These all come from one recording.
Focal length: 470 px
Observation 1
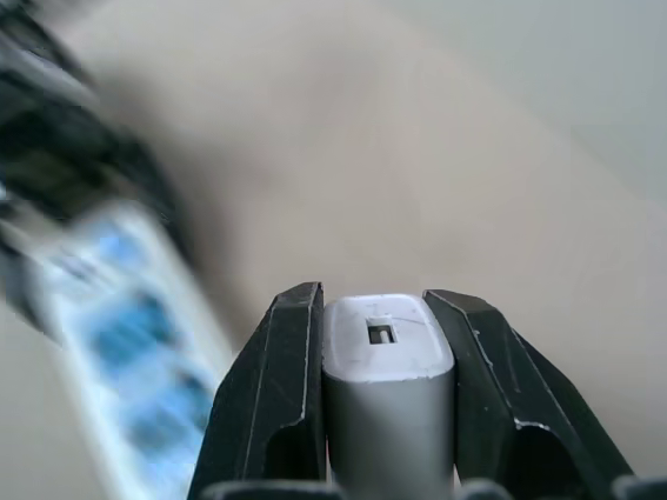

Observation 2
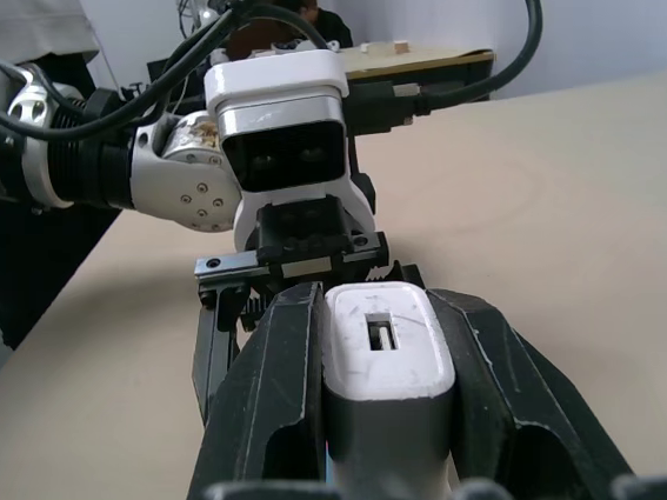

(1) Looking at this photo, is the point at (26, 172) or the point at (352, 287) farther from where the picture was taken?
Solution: the point at (26, 172)
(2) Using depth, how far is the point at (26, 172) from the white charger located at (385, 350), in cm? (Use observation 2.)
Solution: roughly 24.2 cm
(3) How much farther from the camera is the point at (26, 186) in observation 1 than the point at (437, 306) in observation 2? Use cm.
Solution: 11.5 cm
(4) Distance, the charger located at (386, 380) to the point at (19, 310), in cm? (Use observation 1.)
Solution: roughly 18.9 cm
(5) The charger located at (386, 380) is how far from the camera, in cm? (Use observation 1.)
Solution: roughly 7.0 cm
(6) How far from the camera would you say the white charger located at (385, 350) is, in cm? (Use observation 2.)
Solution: roughly 7.8 cm
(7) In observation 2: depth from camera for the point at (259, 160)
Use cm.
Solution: roughly 15.8 cm
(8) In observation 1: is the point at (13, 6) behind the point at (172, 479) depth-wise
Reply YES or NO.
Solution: YES
